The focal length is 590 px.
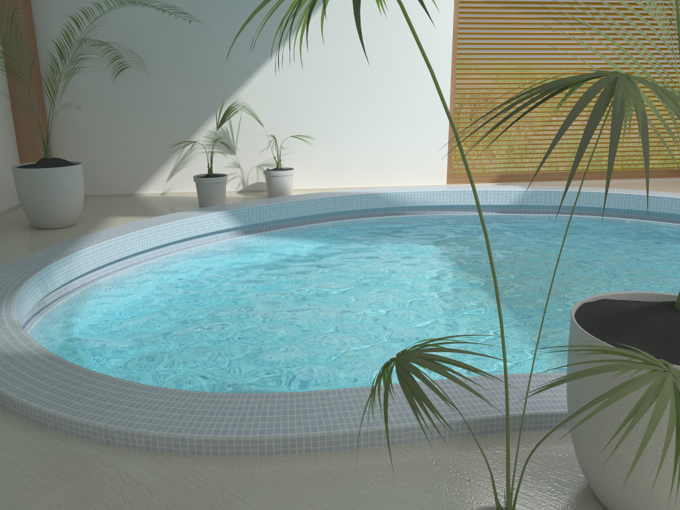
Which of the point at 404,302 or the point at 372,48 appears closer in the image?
the point at 404,302

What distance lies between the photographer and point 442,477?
2158 mm

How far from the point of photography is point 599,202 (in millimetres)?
7640

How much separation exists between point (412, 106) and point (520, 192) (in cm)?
192

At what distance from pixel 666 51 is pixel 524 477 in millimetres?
13910

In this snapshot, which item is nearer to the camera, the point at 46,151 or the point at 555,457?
the point at 555,457

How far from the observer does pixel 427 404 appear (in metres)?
1.31

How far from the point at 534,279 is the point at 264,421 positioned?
138 inches

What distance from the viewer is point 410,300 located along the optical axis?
4.72 m

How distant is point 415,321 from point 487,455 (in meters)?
2.02

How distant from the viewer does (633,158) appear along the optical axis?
45.9ft

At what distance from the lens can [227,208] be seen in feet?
21.9

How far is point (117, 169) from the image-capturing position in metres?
7.94

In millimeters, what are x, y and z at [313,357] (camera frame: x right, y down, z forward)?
(-170, 649, 3723)

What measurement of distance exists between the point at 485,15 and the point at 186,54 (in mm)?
10060

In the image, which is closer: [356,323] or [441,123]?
[356,323]

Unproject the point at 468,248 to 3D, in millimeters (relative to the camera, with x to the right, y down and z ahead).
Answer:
(1366, -74, 6258)

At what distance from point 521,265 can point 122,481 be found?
434cm

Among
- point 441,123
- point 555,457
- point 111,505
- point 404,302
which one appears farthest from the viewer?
point 441,123

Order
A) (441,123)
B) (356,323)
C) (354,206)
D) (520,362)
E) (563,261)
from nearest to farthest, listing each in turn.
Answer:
(520,362), (356,323), (563,261), (354,206), (441,123)

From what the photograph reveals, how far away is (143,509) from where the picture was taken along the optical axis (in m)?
2.01

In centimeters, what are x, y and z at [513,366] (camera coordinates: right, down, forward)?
(106, 68, 358)

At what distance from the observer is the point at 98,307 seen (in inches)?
181
